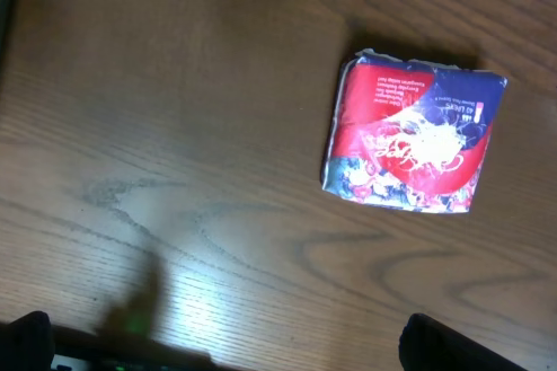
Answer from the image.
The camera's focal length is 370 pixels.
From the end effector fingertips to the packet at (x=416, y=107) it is 28 centimeters.
